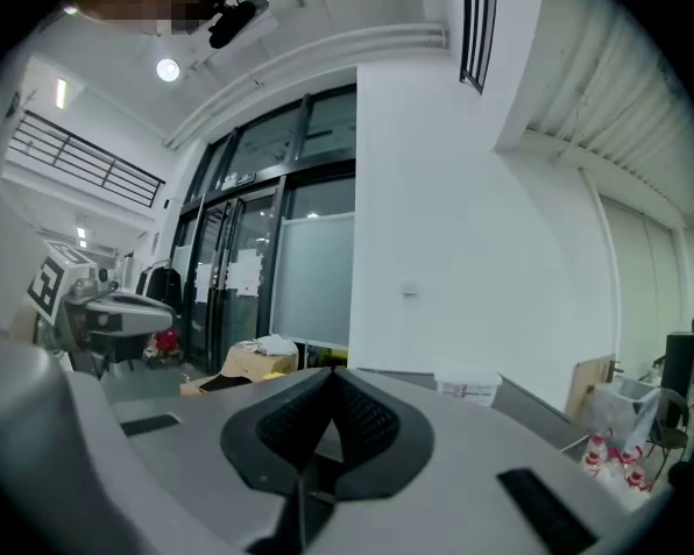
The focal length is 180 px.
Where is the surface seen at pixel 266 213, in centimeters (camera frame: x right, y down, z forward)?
(-99.7, -80.0, 198.8)

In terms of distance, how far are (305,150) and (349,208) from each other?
124.6 cm

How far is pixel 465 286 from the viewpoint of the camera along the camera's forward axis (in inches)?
38.43

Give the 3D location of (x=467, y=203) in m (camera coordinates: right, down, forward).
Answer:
(0.842, -0.521, 1.047)

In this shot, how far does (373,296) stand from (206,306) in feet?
7.687

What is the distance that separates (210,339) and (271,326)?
1171 millimetres

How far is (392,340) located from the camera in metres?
1.036

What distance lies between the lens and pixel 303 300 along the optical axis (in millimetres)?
1650

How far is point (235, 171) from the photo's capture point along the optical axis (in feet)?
8.186

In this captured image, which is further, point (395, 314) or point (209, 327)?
point (209, 327)

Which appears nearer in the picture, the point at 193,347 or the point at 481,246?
the point at 481,246

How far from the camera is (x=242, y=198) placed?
84.61 inches

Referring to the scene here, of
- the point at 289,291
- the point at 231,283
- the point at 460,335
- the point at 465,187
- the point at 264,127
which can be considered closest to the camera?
the point at 460,335

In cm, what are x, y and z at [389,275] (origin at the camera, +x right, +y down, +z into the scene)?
(27.2, -1.5, 111.0)

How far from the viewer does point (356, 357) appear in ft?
3.510

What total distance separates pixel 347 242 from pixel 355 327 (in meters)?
0.834

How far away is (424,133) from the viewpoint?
1212 mm

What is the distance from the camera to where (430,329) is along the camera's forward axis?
0.989 m

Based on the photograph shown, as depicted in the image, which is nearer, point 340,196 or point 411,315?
point 411,315

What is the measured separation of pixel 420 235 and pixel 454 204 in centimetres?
35.1

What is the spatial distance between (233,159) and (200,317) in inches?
114.33

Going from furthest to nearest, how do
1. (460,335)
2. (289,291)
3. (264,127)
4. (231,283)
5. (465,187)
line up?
(264,127)
(231,283)
(289,291)
(465,187)
(460,335)

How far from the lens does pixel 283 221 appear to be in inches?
73.50
